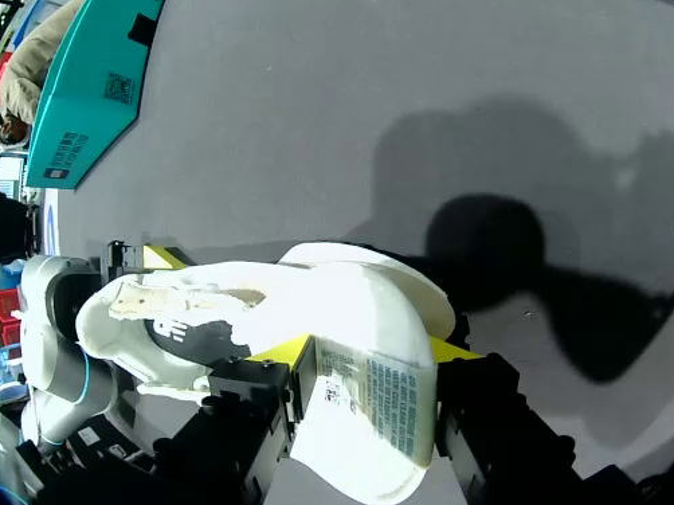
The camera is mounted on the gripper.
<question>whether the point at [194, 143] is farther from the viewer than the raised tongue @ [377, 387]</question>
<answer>yes</answer>
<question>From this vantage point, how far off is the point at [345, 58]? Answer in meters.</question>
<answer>about 0.17 meters</answer>
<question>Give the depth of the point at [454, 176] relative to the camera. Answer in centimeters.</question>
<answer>about 15 centimeters</answer>
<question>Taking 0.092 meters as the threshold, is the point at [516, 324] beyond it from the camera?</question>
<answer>yes</answer>
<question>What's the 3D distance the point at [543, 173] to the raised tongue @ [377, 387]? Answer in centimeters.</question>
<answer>about 15 centimeters</answer>
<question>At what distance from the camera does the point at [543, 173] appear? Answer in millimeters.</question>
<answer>about 131 millimeters</answer>
